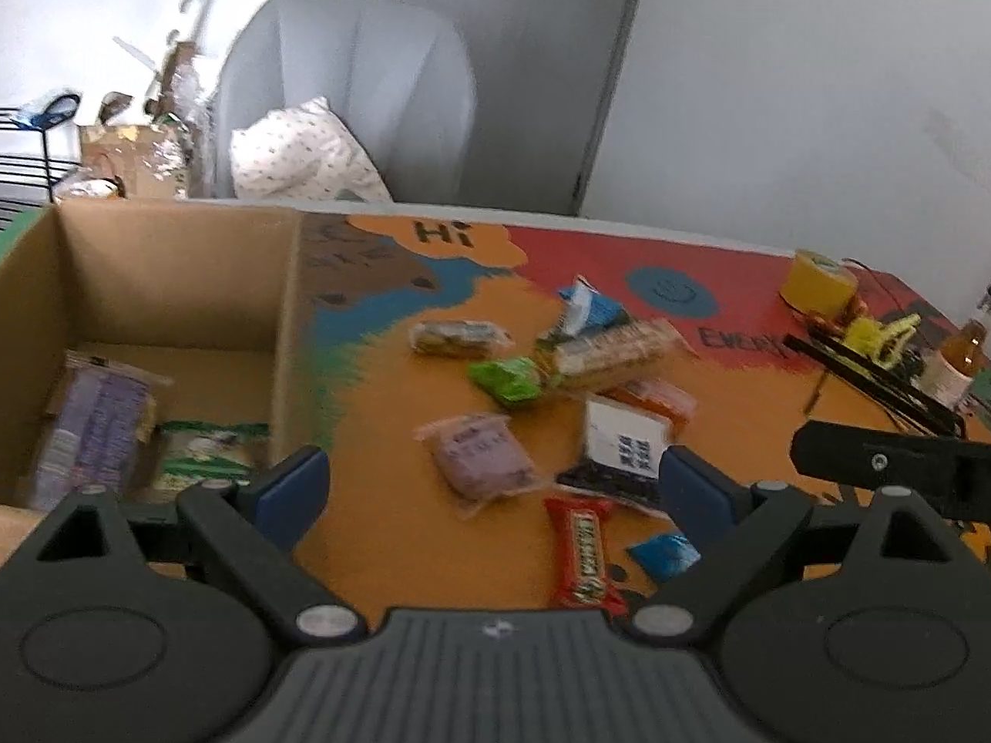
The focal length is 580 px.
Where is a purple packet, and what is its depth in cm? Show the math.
Position in the image: (482, 457)
Endpoints: (444, 478), (516, 437)
Size in the image = sqrt((516 - 444)**2 + (478 - 437)**2) = 83 px
Actual size ~ 4.2 cm
Depth = focal length * actual size / size in the image = 580 * 4.2 / 83 = 29.3 cm
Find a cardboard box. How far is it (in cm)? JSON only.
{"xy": [178, 263], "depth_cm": 28.8}
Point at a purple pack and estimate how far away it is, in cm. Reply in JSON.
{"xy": [92, 426], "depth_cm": 21.5}
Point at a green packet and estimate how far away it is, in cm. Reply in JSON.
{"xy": [505, 380], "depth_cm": 34.0}
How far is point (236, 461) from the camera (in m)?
0.230
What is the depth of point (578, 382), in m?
0.357
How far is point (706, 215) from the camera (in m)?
1.428
